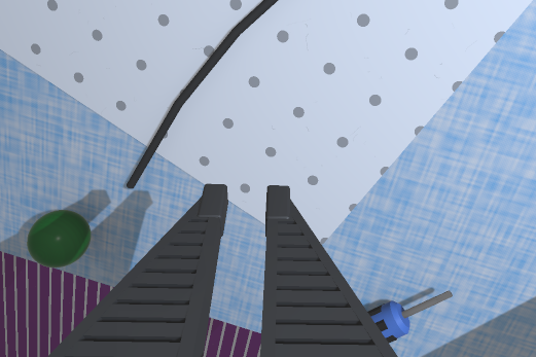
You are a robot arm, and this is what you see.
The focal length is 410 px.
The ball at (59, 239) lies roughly 19 cm from the fingertips.
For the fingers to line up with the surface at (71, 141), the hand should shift 14 cm to the left.
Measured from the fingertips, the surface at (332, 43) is 12 cm away.
